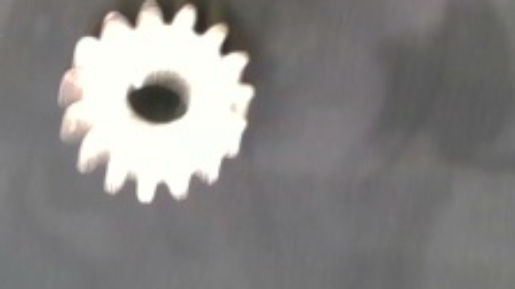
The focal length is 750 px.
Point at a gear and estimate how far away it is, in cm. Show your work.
Position in the image: (152, 90)
Endpoints: (65, 74), (245, 125)
Apparent size = √((245 − 65)² + (125 − 74)²) = 187 px
True size ≈ 4.0 cm
Distance from the camera = focal length × true size ÷ apparent size = 750 × 4.0 ÷ 187 = 16.0 cm
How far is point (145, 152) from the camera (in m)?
0.165
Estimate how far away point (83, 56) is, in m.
0.159
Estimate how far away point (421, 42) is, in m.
0.186
